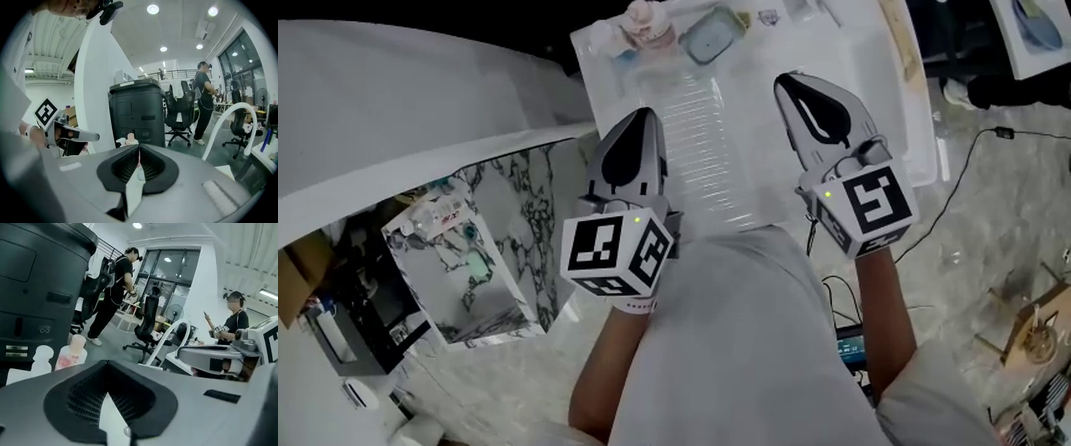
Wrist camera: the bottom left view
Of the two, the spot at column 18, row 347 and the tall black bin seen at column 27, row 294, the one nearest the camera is the tall black bin seen at column 27, row 294.
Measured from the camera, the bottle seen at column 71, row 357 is 20.7cm away.
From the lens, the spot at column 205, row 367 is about 17.1cm away.
